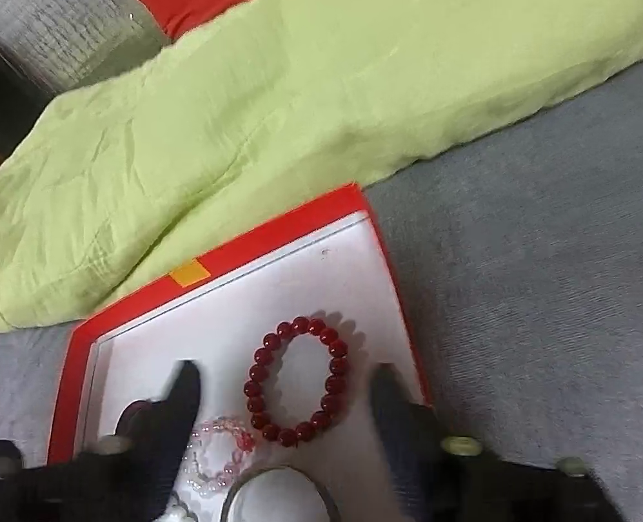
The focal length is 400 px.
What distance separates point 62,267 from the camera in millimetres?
284

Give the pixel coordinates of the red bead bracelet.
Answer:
(300, 381)

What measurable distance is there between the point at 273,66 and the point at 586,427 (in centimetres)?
29.0

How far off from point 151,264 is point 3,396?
0.30 metres

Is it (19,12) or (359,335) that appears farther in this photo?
(19,12)

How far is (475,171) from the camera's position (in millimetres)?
224

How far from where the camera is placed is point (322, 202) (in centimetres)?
22.0

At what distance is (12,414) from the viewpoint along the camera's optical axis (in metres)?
0.32

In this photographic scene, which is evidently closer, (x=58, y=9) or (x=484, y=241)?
(x=484, y=241)

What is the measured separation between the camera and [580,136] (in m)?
0.20

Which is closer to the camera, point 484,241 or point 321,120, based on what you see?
point 484,241

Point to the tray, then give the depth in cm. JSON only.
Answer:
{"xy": [75, 360], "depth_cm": 27.7}

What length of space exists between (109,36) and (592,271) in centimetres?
91.7

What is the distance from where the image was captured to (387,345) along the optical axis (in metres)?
0.18

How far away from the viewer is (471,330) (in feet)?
0.57

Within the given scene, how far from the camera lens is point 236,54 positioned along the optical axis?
0.892 ft

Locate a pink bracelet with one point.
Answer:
(220, 453)

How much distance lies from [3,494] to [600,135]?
0.31 meters

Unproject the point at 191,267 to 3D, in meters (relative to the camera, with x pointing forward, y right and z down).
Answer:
(0.250, -0.085, 0.004)

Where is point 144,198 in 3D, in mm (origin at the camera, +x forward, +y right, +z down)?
(269, -129, -47)
